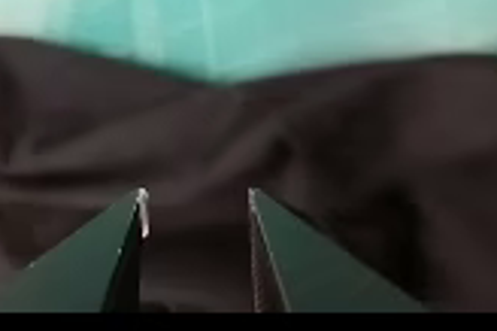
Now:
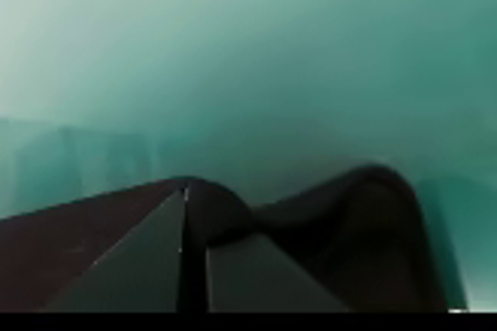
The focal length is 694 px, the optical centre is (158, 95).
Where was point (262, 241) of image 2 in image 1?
on the gripper
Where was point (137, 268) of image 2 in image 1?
on the gripper
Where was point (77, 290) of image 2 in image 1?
on the gripper
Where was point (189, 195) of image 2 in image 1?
on the gripper
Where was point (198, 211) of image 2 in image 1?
on the gripper
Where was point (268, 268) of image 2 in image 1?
on the gripper
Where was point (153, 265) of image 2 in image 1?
on the gripper
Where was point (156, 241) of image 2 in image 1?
on the gripper
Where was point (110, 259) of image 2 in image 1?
on the gripper
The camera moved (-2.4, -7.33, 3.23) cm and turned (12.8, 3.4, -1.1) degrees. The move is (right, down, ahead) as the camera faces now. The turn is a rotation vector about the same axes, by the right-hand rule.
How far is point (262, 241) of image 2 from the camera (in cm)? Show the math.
In image 1: it moves with the camera, so can't triangulate
Depth by eye: about 13.0 cm
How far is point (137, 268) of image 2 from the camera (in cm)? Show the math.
In image 1: it moves with the camera, so can't triangulate
Depth by eye: about 12.0 cm
